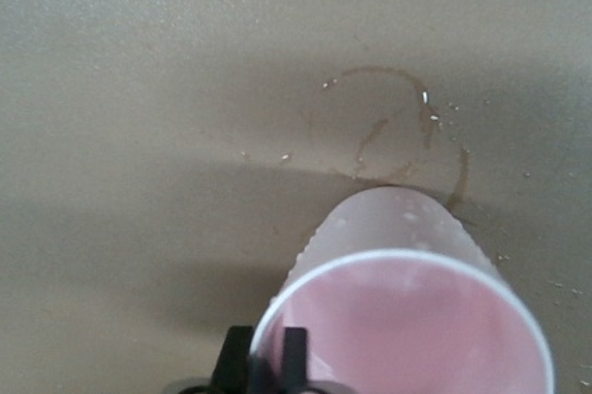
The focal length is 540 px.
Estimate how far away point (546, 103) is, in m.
0.20
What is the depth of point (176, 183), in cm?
21.1
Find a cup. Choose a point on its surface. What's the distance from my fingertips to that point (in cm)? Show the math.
Where the fingertips would meet: at (265, 379), depth ≈ 16.4 cm
Cup: at (404, 308), depth ≈ 21.6 cm
Forward = object depth − fingertip depth = 21.6 − 16.4 = 5.2 cm
Right of the fingertips ≈ 5.2 cm
Down from the fingertips ≈ -0.9 cm
Distance = √(forward² + right² + down²) = √(5.2² + 5.2² + (-0.9)²) = 7.4 cm
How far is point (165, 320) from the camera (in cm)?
22.6
